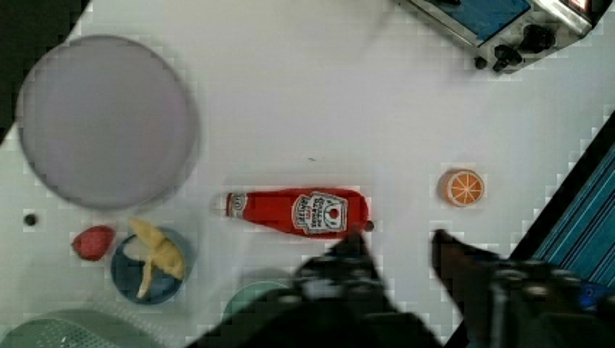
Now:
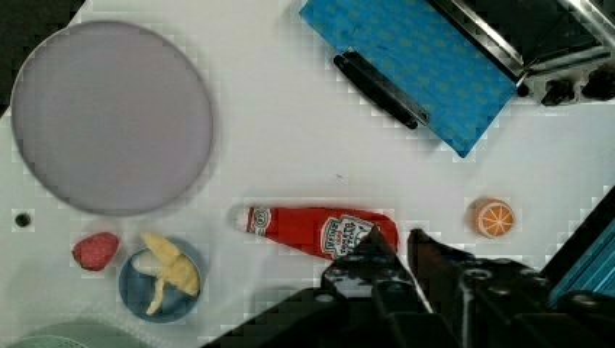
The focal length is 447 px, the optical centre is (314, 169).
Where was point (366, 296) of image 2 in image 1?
on the gripper
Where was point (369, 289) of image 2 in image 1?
on the gripper
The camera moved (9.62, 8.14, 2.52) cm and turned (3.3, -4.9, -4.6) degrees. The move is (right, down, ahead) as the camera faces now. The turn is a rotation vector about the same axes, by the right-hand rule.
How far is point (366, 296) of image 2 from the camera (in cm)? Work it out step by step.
Same point in image 1: it moves with the camera, so can't triangulate
Estimated depth ≈ 11.1 cm
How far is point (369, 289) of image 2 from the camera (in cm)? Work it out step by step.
Same point in image 1: it moves with the camera, so can't triangulate
Estimated depth ≈ 11.5 cm
